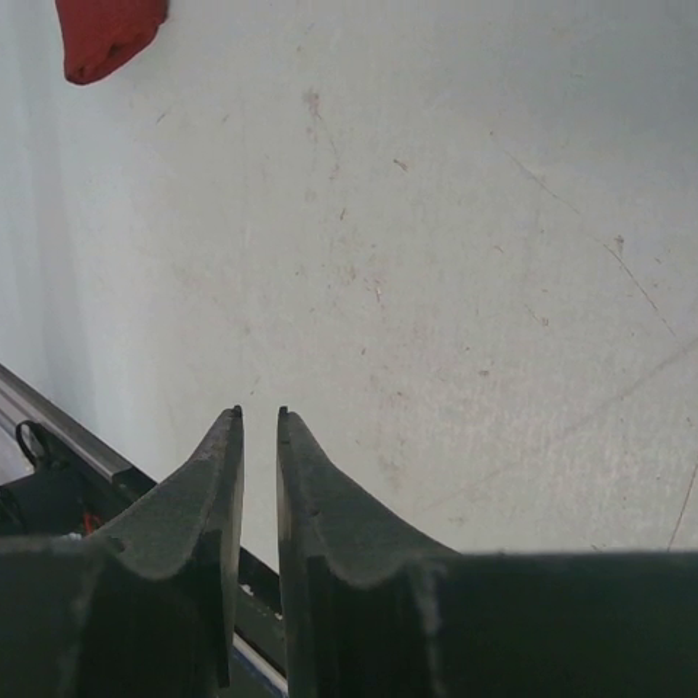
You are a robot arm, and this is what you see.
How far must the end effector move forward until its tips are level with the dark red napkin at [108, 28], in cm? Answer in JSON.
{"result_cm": 28.4}

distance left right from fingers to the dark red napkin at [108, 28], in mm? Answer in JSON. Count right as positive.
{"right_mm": -87}

